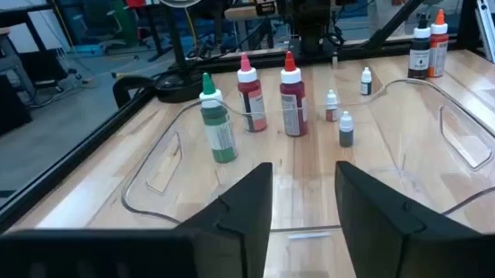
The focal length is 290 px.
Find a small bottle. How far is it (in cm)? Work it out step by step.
Pixel: (250, 83)
Edge pixels: (243, 54), (256, 131)
Apparent size = sqrt((256 - 243)**2 + (131 - 54)**2) = 78 px
True size ~ 11.9 cm
Distance from the camera = focal length * true size / apparent size = 290 * 11.9 / 78 = 44.2 cm
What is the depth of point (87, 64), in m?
3.809
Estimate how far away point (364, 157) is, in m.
0.367
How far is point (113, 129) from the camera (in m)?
0.518
